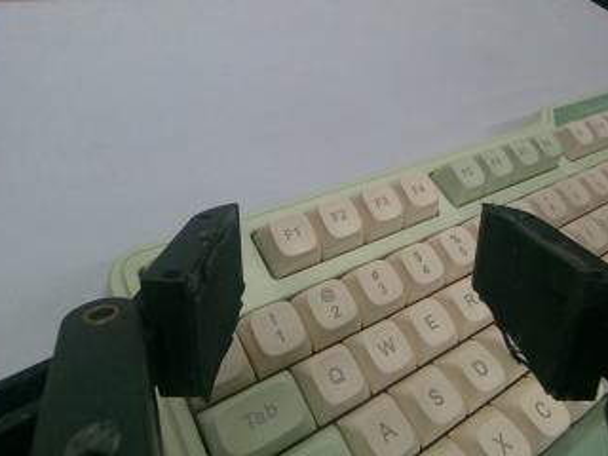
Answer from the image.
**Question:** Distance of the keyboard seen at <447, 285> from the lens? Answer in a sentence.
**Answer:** The depth is 14.8 cm.

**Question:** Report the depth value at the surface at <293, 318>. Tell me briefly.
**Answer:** Maybe 12.1 cm.

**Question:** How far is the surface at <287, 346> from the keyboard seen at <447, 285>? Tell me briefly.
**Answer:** Around 6.6 cm.

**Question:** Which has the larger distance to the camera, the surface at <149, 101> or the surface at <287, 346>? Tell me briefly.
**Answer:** Looks like the surface at <149, 101>.

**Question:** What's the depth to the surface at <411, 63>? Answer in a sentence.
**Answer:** It's 30.2 cm away.

